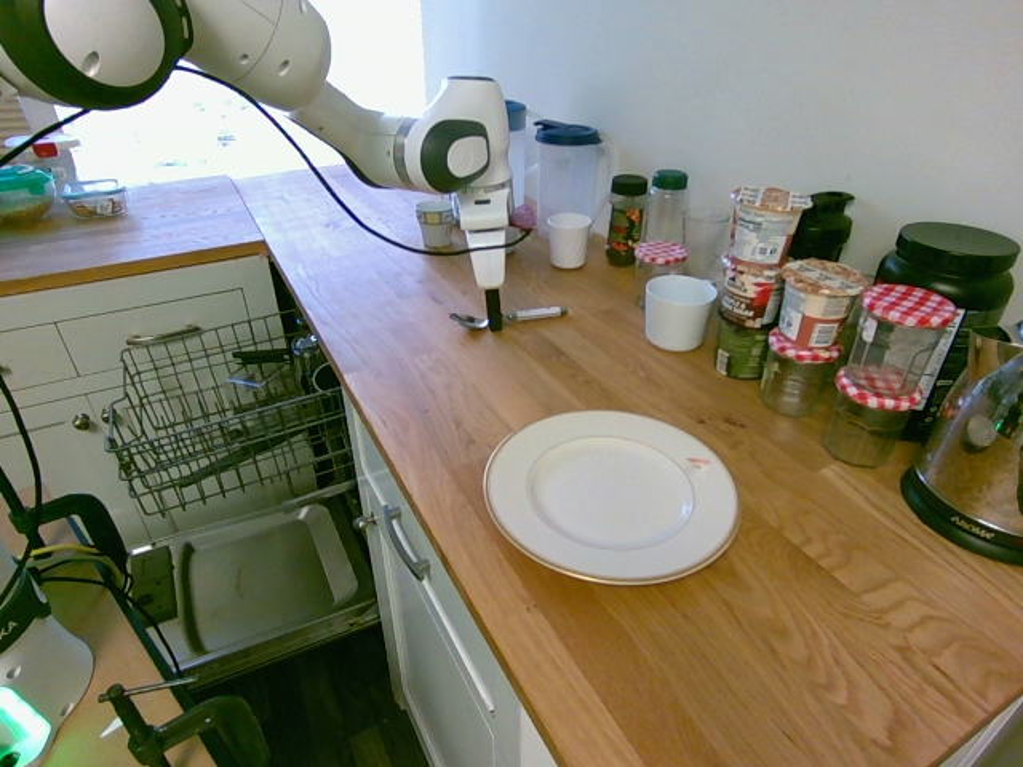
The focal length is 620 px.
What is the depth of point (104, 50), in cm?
40.0
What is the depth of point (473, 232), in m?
0.813
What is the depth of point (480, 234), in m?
0.811
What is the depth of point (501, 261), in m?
0.817
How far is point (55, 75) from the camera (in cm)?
39.9
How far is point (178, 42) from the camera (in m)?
0.441
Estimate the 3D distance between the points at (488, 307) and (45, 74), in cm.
58.0
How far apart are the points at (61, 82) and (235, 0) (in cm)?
16.3
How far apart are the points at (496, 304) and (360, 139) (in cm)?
28.4
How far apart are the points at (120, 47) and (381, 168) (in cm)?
38.3
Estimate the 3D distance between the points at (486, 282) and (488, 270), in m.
0.016
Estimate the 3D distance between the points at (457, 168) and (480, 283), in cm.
15.4
